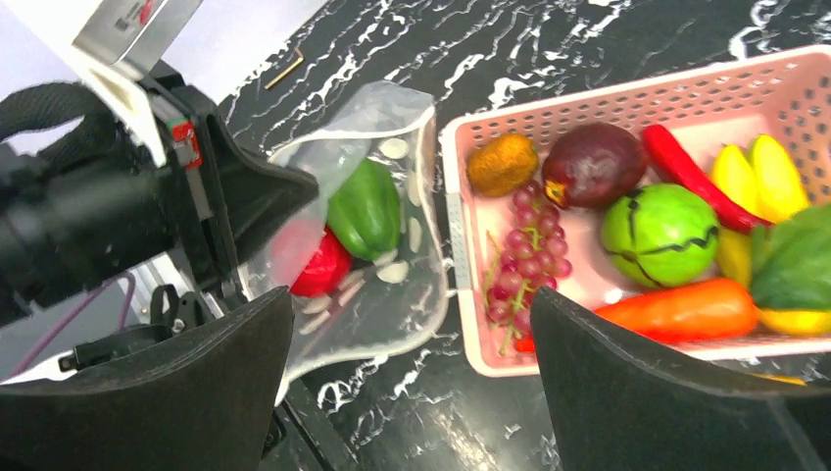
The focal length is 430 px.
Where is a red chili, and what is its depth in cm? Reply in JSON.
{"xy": [686, 172], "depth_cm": 34.1}
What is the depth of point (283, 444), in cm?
42.0
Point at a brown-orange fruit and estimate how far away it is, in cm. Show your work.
Location: (502, 163)
Edges: (490, 141), (514, 189)
Size in the image = √((514 - 490)² + (189 - 141)²) = 54 px
Real size ≈ 4.8 cm
Distance from the camera = focal length · real size / size in the image = 430 · 4.8 / 54 = 38.2 cm
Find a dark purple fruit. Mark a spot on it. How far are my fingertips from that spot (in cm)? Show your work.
Where the fingertips would meet: at (410, 294), depth ≈ 14.9 cm
Dark purple fruit: at (593, 163), depth ≈ 33.1 cm
Forward = object depth - fingertip depth = 33.1 - 14.9 = 18.2 cm
Right of the fingertips ≈ 14.0 cm
Down from the fingertips ≈ -7.9 cm
Total distance = √(forward² + right² + down²) = √(18.2² + 14.0² + (-7.9)²) = 24.3 cm
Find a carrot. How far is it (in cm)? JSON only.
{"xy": [677, 309], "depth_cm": 31.2}
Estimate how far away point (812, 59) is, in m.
0.307
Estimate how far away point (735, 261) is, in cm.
32.6
